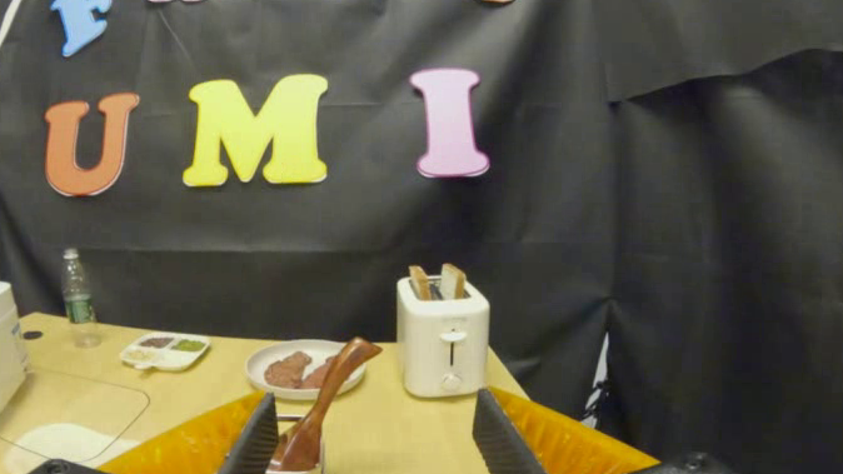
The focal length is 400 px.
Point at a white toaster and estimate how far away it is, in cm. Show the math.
Pixel: (442, 328)
Endpoints: (397, 337), (487, 337)
Apparent size = 487 − 397 = 90 px
Physical size ≈ 13.1 cm
Distance = focal length × physical size / apparent size = 400 × 13.1 / 90 = 58.2 cm
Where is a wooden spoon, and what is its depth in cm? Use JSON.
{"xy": [297, 453], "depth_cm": 30.8}
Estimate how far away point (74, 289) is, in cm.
64.8
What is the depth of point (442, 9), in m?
0.880
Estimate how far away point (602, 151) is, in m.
0.877
